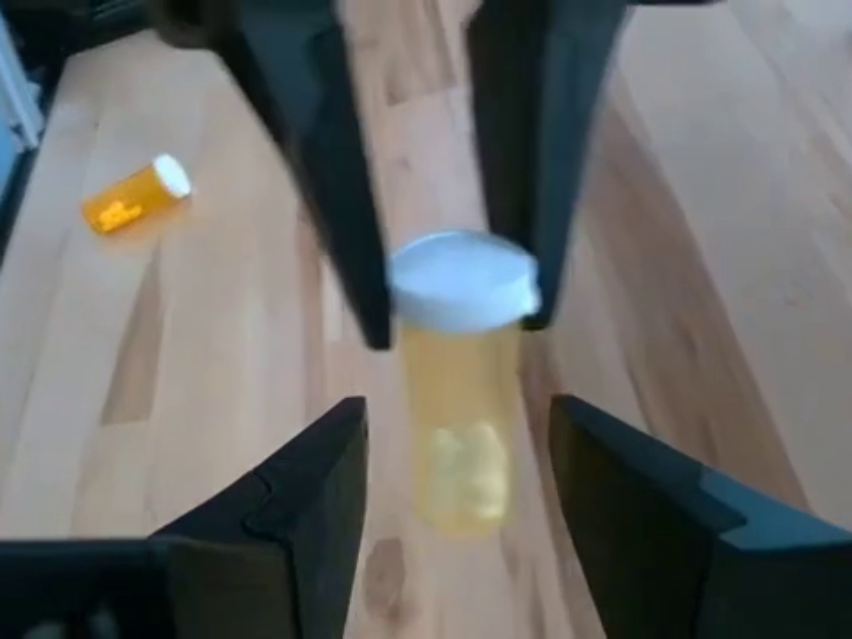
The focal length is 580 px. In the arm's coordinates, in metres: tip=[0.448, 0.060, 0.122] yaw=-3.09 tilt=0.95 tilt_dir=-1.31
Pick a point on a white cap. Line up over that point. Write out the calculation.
White cap: at (464, 281)
Where the gripper would land: (468, 417)
Error right in the picture ~ 0.004 m
Error up in the picture ~ 0.019 m
Picture right, in the arm's axes = (cos(yaw), sin(yaw)) = (cos(-3.09), sin(-3.09)) = (-0.999, -0.052)
Picture up, in the arm's axes = (-sin(yaw), cos(yaw)) = (0.052, -0.999)
Move = error right * picture right + error up * picture up = 0.004 * (-0.999, -0.052) + 0.019 * (0.052, -0.999) = (-0.003, -0.019) m
New position = tip + move = (0.448, 0.060) + (-0.003, -0.019) = (0.445, 0.041) m
Distance to move = sqrt((-0.003)**2 + (-0.019)**2) = 0.019 m
Lined up before moving (within 0.02 m)? 0.019 < 0.02, so yes
